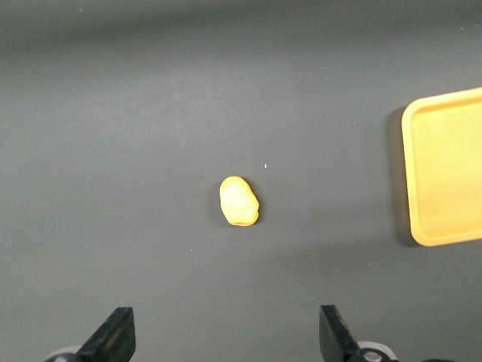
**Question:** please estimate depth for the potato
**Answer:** approximately 58.2 cm

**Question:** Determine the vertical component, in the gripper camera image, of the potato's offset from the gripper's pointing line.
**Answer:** up 3.0 cm

